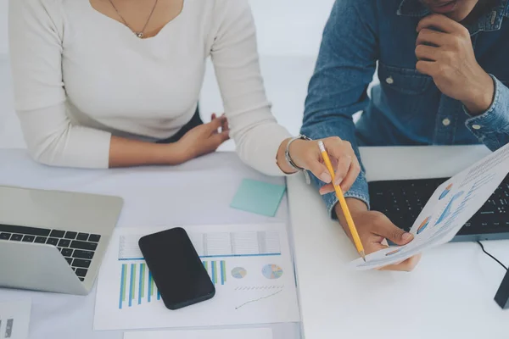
> Okay, the black smartphone at pixel x=176, y=269 versus the point at x=370, y=27: which one's closer to the camera?
the black smartphone at pixel x=176, y=269
> Okay, the point at x=378, y=52 versus the yellow pencil at pixel x=343, y=202: which one's closer to the camera?
the yellow pencil at pixel x=343, y=202
> Tell me the distance from the viewpoint to the teal sticky note at pixel x=258, y=197.
1.27 m
> What's the 3D distance the teal sticky note at pixel x=258, y=197 to the point at x=443, y=133?
0.39 m
> i need the depth for the paper with colorful graph at pixel x=227, y=268
1.16 m
